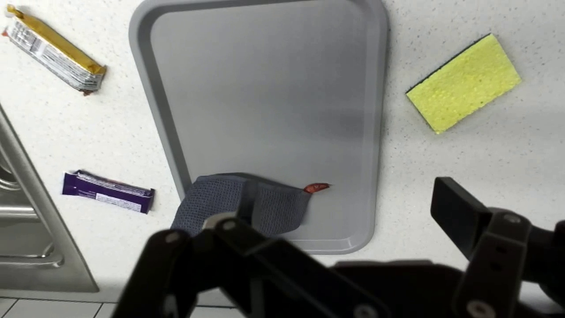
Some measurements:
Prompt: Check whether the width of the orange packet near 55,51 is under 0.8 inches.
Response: no

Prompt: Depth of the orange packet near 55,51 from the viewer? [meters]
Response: 0.393 meters or so.

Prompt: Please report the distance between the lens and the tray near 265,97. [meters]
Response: It's roughly 0.427 meters from the lens.

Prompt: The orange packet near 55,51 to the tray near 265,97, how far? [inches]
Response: approx 10.3 inches

